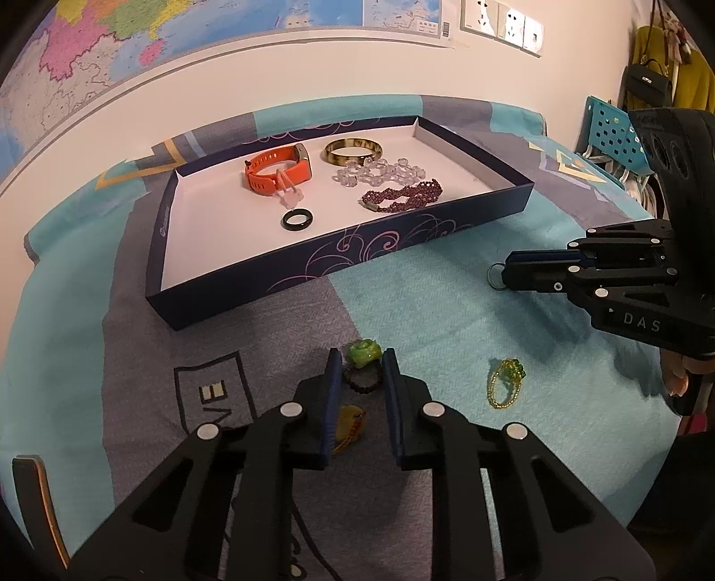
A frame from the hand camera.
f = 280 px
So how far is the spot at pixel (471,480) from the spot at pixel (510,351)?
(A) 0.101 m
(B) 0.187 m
(A) 0.101 m
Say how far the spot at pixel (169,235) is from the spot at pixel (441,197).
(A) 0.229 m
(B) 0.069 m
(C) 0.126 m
(A) 0.229 m
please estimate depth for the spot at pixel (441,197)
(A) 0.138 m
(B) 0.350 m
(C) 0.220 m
(C) 0.220 m
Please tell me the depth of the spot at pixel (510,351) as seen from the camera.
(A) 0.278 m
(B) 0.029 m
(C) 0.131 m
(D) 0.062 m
(C) 0.131 m
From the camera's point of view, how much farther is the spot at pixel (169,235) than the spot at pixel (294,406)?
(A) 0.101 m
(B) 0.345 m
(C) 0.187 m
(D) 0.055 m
(A) 0.101 m
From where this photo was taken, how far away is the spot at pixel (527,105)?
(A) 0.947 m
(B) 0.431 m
(B) 0.431 m
